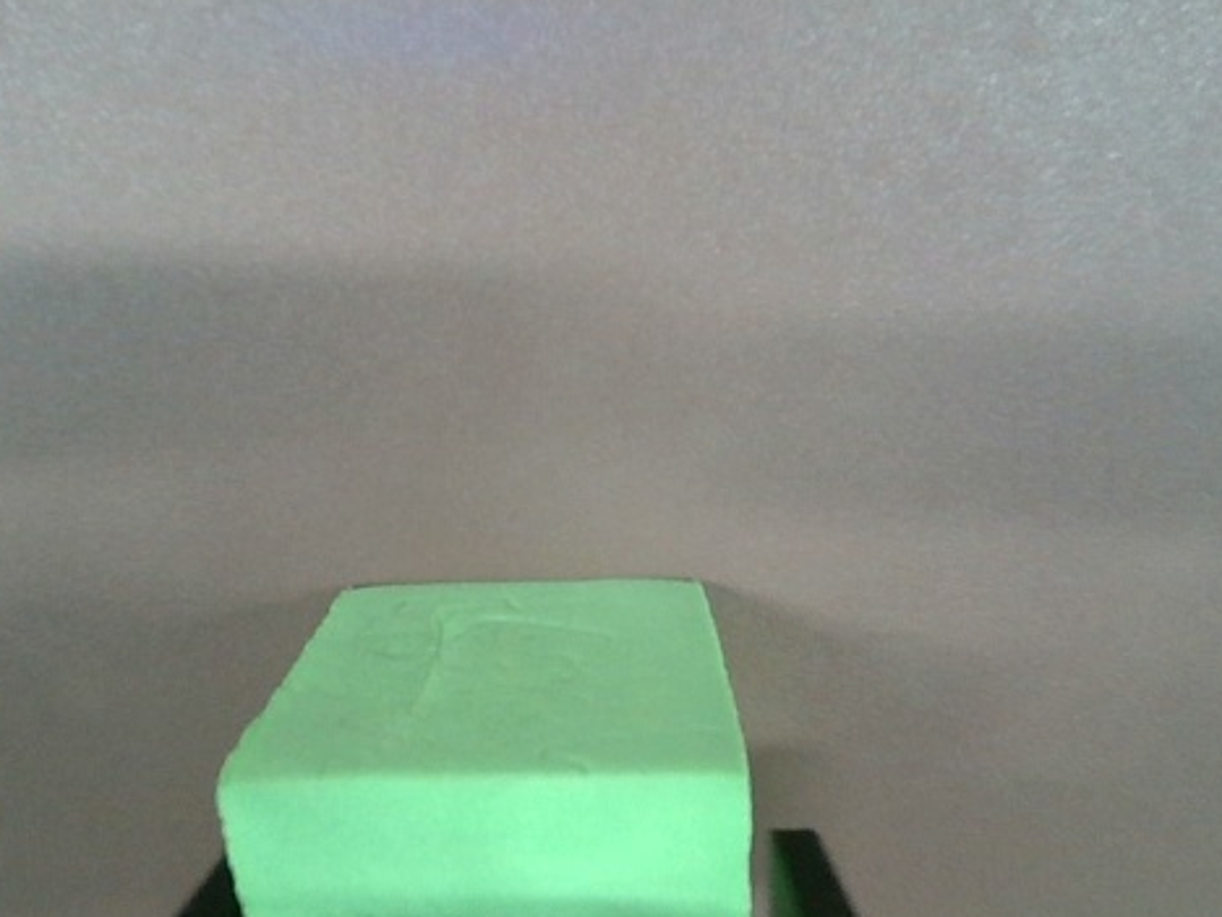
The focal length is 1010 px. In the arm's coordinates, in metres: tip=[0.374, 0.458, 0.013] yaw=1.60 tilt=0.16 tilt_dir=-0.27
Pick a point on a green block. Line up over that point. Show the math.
Green block: pixel (489, 808)
Spot straight below the gripper: (530, 860)
Offset right in the picture ≈ 0.001 m
Offset up in the picture ≈ 0.037 m
Picture right, in the arm's axes = (cos(yaw), sin(yaw)) = (cos(1.60), sin(1.60)) = (-0.029, 1.000)
Picture up, in the arm's axes = (-sin(yaw), cos(yaw)) = (-1.000, -0.029)
Move = offset right × picture right + offset up × picture up = 0.001 × (-0.029, 1.000) + 0.037 × (-1.000, -0.029) = (-0.037, 0.000) m
Goal = tip + move = (0.374, 0.458) + (-0.037, 0.000) = (0.337, 0.458) m
Length of the move = √((-0.037)² + 0.000²) = 0.037 m
Lined up before the move (within 0.02 m)? 0.037 ≥ 0.02, so no
